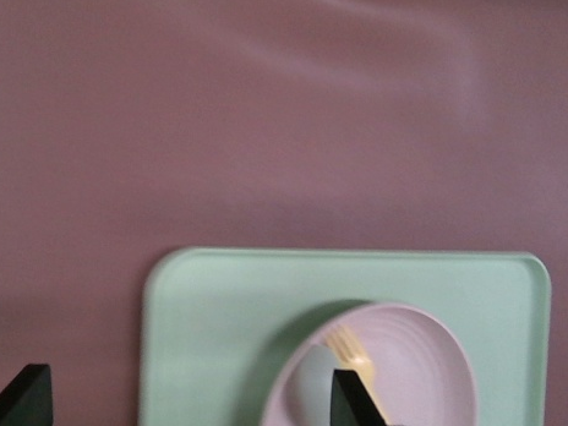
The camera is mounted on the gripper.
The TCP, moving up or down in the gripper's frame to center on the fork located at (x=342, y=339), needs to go 0.045 meters down.
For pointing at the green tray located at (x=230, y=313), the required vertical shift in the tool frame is down.
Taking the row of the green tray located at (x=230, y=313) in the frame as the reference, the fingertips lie below it.
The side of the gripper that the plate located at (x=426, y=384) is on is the right.
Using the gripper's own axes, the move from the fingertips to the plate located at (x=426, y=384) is 0.176 meters right, 0.094 meters down and 0.211 meters forward.
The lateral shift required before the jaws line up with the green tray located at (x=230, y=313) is 0.016 meters right.
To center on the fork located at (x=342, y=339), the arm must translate right.
